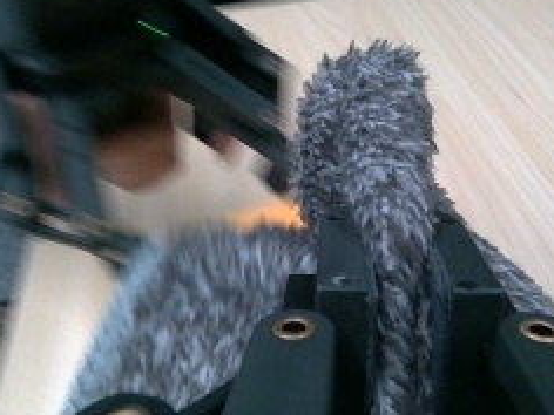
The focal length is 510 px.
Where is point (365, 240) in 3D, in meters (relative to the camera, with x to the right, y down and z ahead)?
(0.015, 0.006, 0.086)

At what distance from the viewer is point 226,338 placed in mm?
85

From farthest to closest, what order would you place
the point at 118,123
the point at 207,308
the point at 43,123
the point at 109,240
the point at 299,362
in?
the point at 118,123 → the point at 43,123 → the point at 109,240 → the point at 207,308 → the point at 299,362

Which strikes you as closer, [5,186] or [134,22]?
[5,186]

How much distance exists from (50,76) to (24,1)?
2.6 cm

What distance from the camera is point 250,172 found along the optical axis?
1.131 ft

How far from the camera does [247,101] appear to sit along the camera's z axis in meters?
0.189

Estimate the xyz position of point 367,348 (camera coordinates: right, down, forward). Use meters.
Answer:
(0.013, 0.020, 0.073)

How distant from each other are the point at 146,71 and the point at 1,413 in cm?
17.0

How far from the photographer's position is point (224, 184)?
1.112 ft

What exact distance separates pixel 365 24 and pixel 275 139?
33.7 cm

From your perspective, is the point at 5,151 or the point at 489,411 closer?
the point at 489,411

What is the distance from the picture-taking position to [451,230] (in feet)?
0.292

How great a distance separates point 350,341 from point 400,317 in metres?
0.011

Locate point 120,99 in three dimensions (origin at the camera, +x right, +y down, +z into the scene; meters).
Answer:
(-0.063, -0.044, 0.218)

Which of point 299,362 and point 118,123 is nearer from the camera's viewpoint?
point 299,362

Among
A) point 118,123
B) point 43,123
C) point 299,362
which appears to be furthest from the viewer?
point 118,123

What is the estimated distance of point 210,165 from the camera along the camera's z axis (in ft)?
1.166

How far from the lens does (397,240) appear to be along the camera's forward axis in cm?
8.5

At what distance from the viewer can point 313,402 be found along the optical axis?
5.4 cm

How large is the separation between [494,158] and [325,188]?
9.96 inches

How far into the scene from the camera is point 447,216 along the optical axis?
0.309 ft

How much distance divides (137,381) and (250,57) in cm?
13.9
